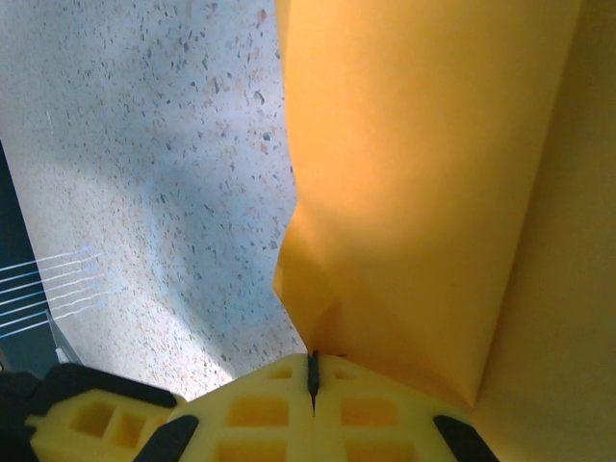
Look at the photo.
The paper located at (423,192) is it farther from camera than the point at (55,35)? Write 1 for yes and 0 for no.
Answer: 0
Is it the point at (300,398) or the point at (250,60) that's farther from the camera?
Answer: The point at (250,60)
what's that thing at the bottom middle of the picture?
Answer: it's a pair of yellow gripper fingers with black parts.
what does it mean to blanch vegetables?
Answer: boil briefly, then chill in ice water
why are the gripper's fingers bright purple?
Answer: they're yellow, not purple
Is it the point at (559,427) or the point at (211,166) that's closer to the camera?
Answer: The point at (559,427)
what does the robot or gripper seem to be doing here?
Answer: gripping or folding a sheet
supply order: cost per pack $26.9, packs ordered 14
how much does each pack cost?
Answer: each pack costs $26.9.
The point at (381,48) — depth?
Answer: 2.7 inches
